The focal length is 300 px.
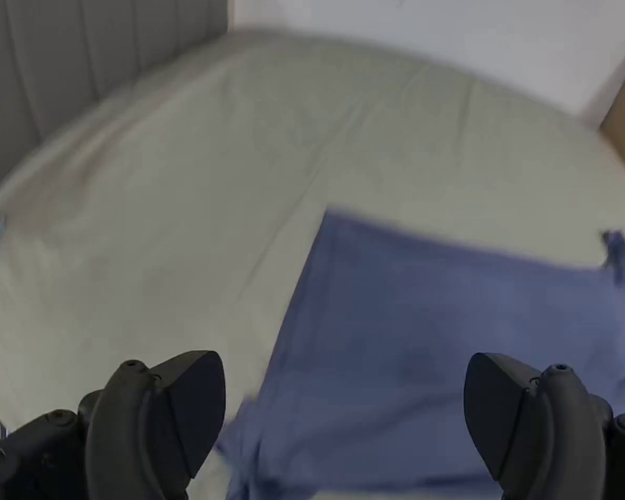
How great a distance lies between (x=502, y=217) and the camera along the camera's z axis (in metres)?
0.37

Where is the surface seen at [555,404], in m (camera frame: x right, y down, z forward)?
(0.058, 0.041, 0.052)

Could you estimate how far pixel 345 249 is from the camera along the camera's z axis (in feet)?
1.04

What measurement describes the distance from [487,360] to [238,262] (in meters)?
0.25

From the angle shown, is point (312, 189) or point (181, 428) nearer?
point (181, 428)

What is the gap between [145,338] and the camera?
0.25 meters

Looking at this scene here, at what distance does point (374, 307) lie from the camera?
0.28 m

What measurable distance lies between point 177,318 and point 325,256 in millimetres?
160

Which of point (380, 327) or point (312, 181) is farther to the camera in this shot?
point (312, 181)

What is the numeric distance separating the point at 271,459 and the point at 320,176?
1.056 feet

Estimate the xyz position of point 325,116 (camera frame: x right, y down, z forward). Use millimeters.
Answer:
(19, -230, 483)

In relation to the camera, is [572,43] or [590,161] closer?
[590,161]

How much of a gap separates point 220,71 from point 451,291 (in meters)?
0.65

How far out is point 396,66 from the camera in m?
0.70

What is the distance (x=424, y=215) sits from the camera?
35.7 cm

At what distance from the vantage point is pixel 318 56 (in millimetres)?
689

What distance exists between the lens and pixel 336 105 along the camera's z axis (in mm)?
510

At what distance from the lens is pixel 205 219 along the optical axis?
1.091ft

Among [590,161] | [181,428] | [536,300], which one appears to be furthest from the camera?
[590,161]

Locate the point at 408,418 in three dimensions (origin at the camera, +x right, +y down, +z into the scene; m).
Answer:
(0.075, 0.142, 0.217)

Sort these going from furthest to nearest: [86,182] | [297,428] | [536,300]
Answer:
[86,182] → [536,300] → [297,428]

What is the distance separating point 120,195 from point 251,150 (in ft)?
0.64

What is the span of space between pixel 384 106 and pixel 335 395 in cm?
51.3
